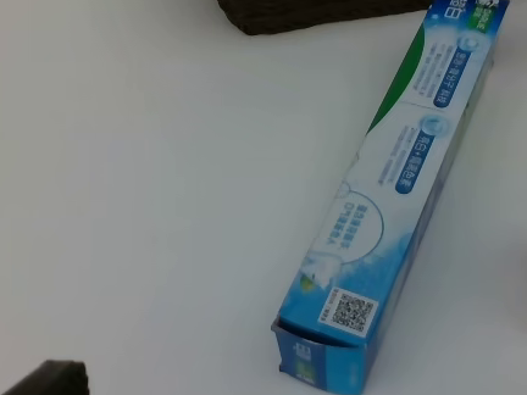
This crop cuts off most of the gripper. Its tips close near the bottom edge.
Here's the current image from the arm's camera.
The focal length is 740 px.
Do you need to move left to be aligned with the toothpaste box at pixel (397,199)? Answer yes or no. no
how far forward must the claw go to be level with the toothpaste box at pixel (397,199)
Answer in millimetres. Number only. 217
